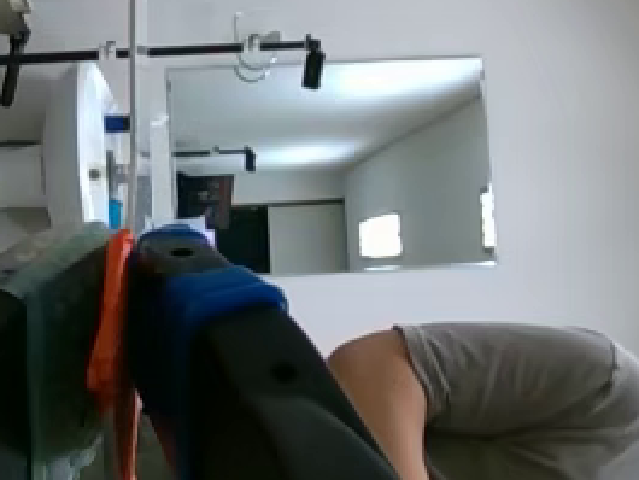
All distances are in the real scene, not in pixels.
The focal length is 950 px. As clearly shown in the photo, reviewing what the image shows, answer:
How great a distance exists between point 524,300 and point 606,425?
179.5 centimetres

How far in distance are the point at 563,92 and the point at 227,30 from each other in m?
0.971

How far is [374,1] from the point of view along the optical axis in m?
2.715

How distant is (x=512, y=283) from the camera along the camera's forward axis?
2.744m

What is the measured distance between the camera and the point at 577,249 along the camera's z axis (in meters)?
2.761

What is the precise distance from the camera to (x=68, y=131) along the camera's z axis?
2.139 metres

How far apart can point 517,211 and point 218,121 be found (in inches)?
39.21

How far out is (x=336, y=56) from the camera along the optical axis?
270.4 centimetres

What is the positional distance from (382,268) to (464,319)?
0.890 ft

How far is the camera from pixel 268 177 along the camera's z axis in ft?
10.764

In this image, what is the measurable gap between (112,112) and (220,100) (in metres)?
0.436

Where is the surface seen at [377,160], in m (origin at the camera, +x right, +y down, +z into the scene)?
(0.195, -0.280, 3.354)

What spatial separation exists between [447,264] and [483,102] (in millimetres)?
501

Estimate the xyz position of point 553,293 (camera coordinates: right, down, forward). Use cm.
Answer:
(65.2, 14.9, 275.1)

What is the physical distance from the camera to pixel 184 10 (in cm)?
264.3

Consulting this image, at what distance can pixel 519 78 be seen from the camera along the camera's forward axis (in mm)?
2757

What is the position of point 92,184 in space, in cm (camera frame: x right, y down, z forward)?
(-56.8, -13.9, 231.3)

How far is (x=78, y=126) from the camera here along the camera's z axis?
7.023ft
